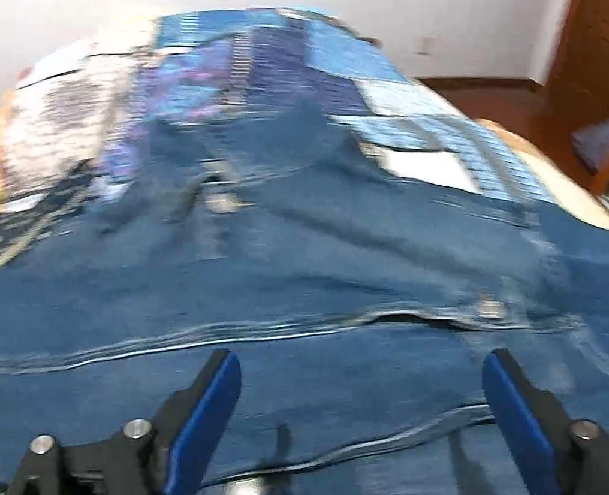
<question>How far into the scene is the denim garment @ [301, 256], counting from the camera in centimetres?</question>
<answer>27.0</answer>
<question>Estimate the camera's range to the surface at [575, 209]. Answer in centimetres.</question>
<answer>31.5</answer>
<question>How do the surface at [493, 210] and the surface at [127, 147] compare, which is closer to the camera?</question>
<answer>surface at [493, 210]</answer>
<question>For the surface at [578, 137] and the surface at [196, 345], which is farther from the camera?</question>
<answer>surface at [578, 137]</answer>
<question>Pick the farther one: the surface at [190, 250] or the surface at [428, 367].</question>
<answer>surface at [190, 250]</answer>
